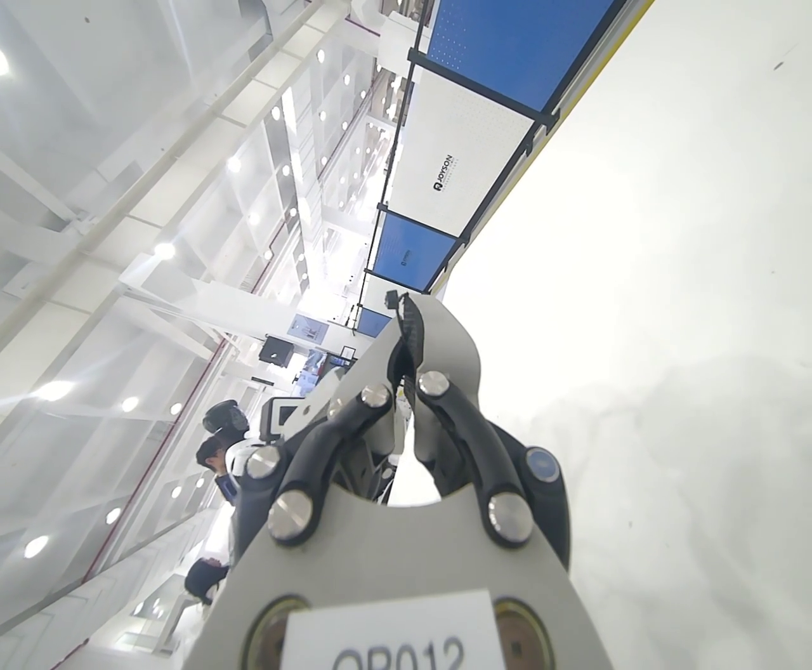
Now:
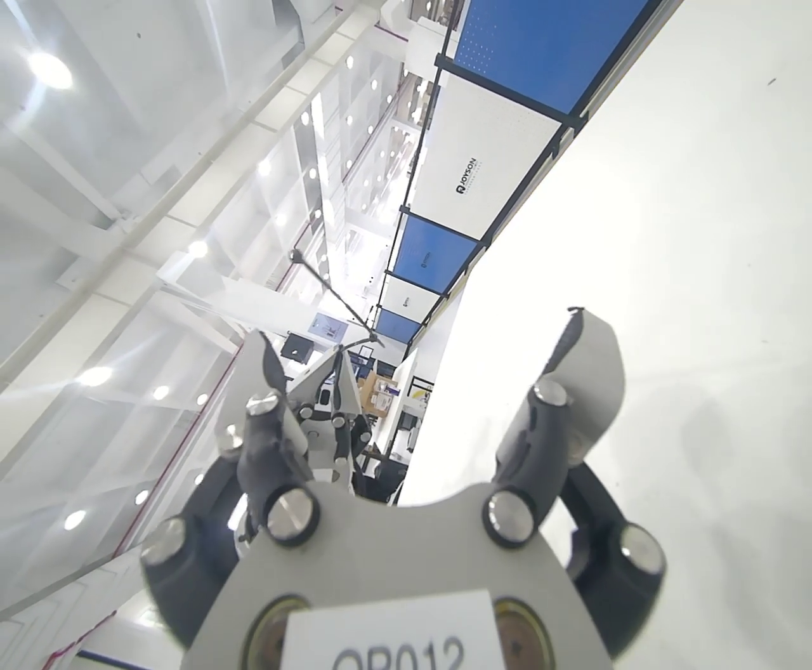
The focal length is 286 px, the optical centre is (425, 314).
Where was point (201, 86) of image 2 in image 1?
[161, 78]
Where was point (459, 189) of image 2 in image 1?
[436, 186]
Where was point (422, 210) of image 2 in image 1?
[400, 207]
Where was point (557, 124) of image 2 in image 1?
[530, 121]
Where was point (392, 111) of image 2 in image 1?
[367, 107]
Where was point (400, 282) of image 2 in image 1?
[381, 281]
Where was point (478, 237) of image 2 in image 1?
[457, 234]
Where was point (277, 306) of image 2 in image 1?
[253, 308]
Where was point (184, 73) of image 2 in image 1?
[143, 65]
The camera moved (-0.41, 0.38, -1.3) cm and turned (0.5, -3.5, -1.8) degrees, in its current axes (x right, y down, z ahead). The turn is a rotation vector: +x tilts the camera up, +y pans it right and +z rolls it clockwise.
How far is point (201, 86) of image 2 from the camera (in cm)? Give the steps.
In image 1: (161, 78)
Lens distortion: small
With the camera's turn undone = (161, 78) rotated by (-0.5, 3.5, 1.8) degrees = (200, 87)
Shift in x = 200 − 201 = -1 px, too small to triangulate
Depth ≈ 322.3 cm
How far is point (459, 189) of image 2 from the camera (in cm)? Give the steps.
In image 1: (436, 186)
Lens distortion: small
With the camera's turn undone = (436, 186) rotated by (-0.5, 3.5, 1.8) degrees = (457, 189)
Shift in x = 457 − 459 = -2 px, too small to triangulate
Depth ≈ 232.5 cm
